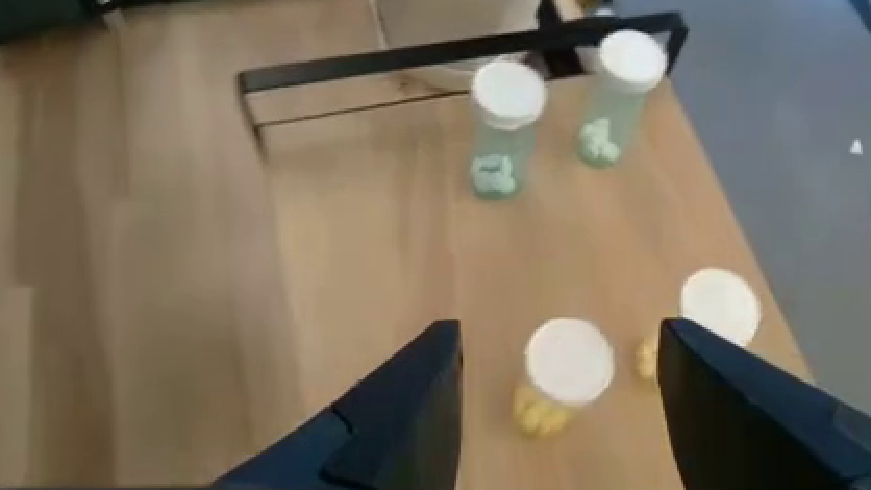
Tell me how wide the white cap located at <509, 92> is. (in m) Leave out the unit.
0.027
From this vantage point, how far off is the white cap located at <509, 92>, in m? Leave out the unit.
0.247
